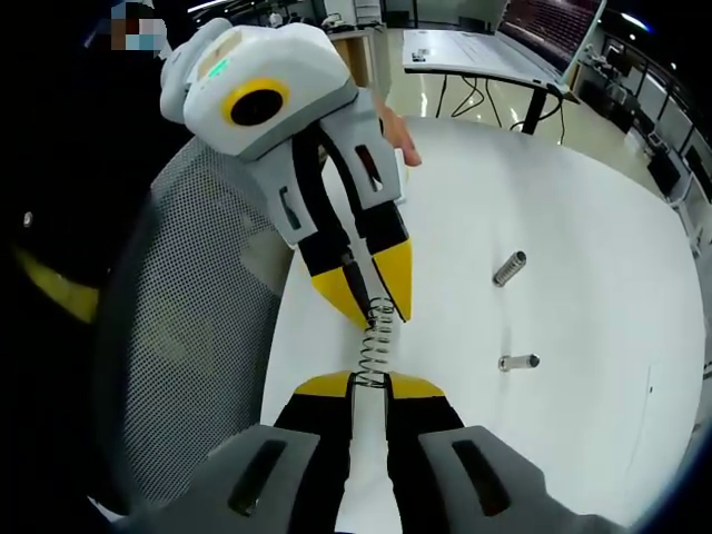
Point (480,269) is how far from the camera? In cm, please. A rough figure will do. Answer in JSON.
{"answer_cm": 24}

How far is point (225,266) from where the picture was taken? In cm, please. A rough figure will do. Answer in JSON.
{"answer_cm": 22}

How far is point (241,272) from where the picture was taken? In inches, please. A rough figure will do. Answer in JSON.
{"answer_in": 9}

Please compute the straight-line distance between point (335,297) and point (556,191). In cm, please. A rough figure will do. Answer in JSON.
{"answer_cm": 38}

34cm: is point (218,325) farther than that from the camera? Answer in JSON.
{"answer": false}

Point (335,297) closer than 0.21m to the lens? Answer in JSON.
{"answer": true}

